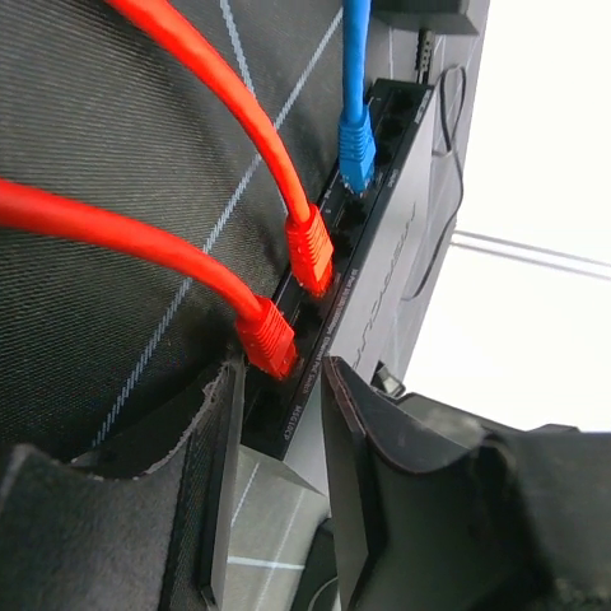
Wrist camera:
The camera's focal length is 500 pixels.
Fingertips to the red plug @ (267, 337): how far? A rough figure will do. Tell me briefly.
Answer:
About 2 centimetres from the red plug @ (267, 337).
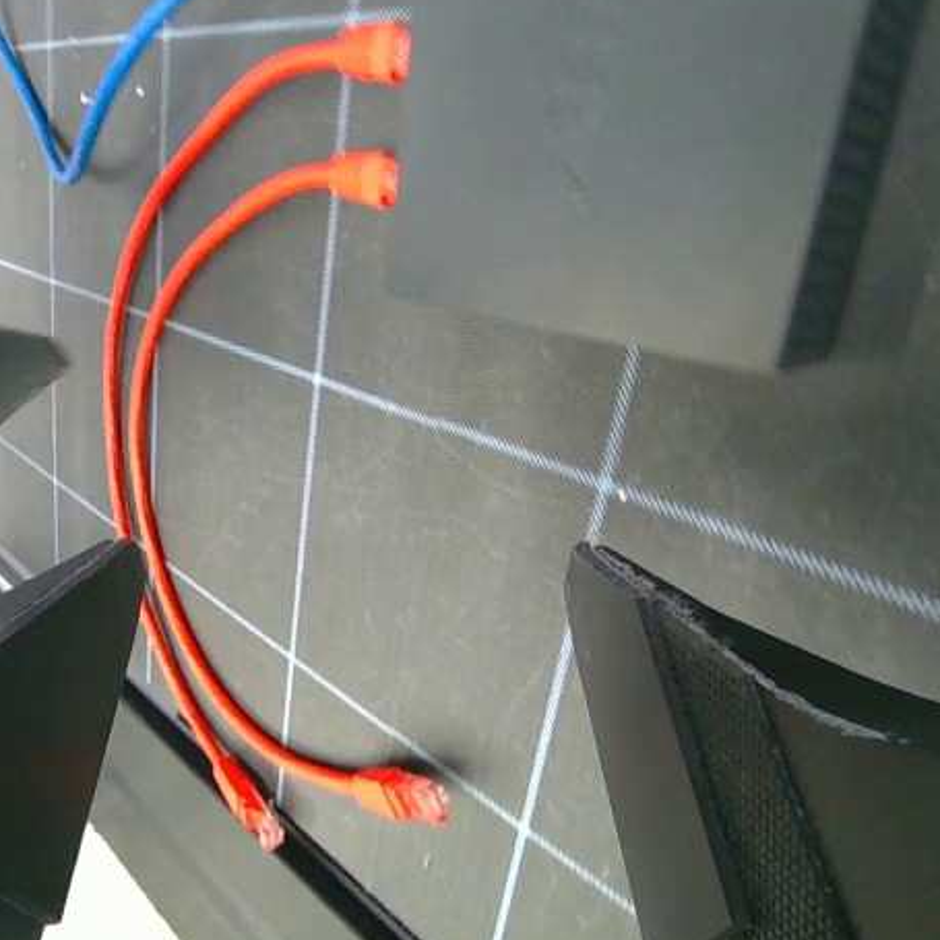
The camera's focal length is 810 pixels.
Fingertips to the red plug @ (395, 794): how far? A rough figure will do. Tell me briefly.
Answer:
About 13 centimetres from the red plug @ (395, 794).
